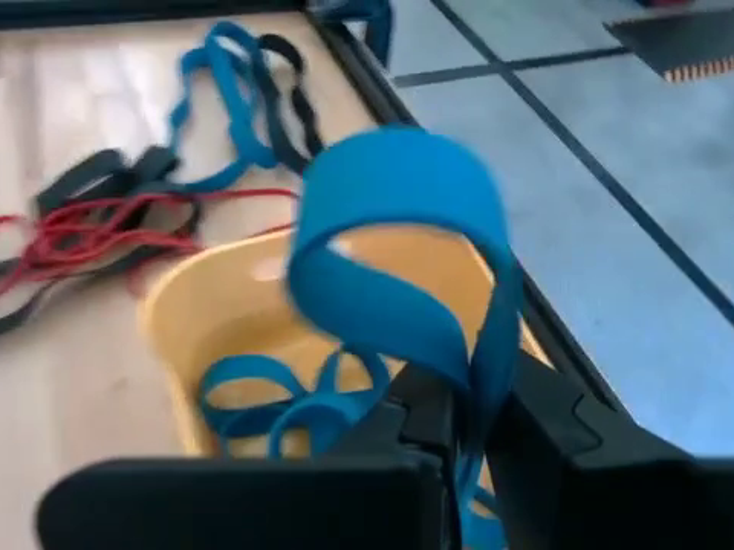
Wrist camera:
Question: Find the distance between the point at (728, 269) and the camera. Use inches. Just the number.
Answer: 61.4

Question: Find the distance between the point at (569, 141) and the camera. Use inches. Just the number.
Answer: 72.5

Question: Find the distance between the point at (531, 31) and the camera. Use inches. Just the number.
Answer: 90.1

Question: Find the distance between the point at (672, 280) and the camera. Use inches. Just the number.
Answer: 59.2

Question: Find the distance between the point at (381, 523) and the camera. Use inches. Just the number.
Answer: 1.4

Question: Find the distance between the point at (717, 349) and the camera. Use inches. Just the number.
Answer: 54.2

